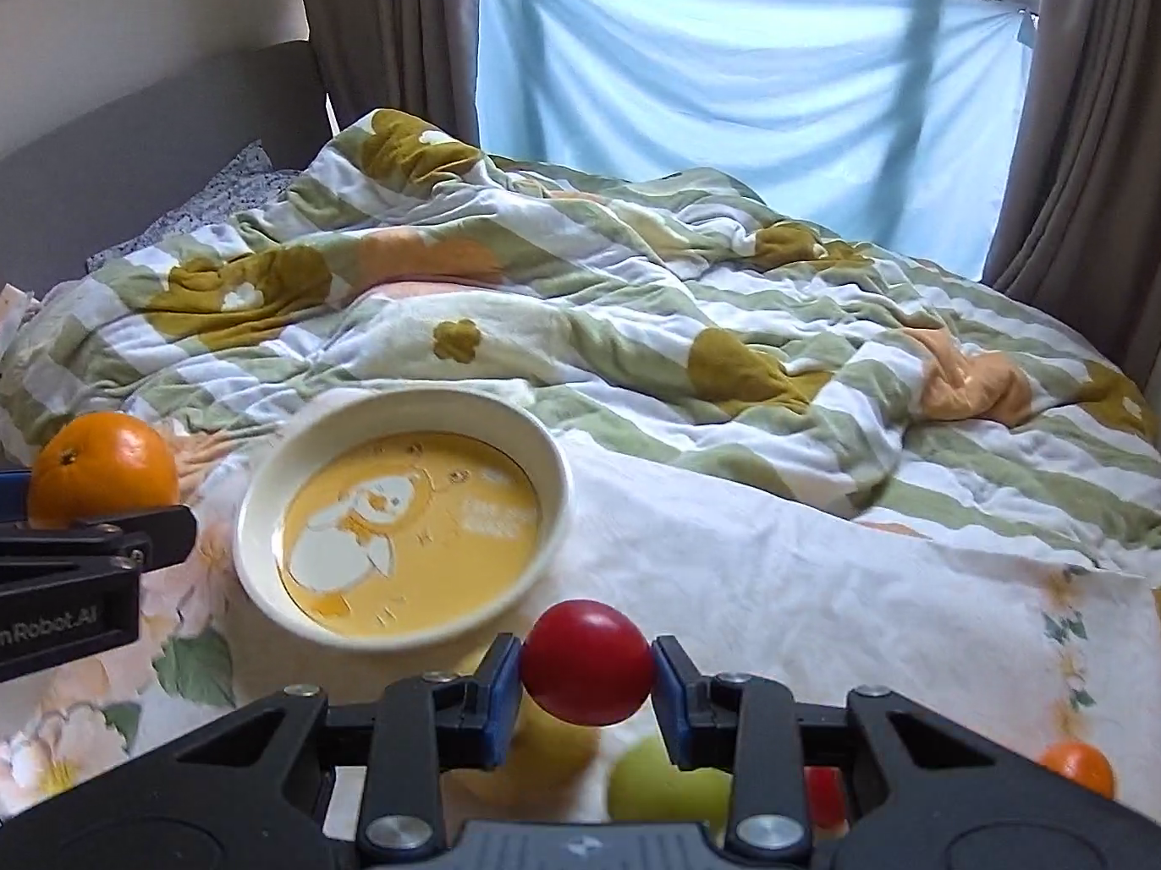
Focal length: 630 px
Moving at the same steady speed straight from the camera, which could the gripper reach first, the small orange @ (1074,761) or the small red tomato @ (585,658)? the small red tomato
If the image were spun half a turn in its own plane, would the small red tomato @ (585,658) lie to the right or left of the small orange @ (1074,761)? right
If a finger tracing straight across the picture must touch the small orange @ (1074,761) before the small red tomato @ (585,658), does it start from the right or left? right
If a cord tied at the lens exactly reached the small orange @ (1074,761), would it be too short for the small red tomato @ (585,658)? no
